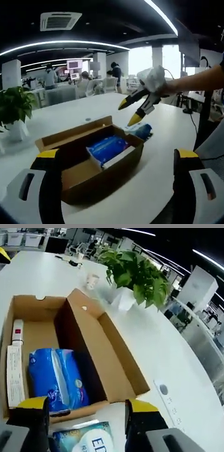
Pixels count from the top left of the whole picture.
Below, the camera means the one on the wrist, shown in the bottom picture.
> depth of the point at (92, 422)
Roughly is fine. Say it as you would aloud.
Twenty-two centimetres
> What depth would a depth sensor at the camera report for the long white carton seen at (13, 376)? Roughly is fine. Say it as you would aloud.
Fifteen centimetres
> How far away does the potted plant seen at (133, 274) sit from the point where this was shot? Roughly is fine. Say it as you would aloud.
Fifty centimetres
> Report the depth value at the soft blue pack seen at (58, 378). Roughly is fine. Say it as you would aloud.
Nineteen centimetres
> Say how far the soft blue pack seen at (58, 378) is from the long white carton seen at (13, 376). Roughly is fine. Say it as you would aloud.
Eight centimetres
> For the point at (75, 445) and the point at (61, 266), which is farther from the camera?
The point at (61, 266)
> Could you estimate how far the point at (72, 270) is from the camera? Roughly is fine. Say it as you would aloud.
Eighty-three centimetres
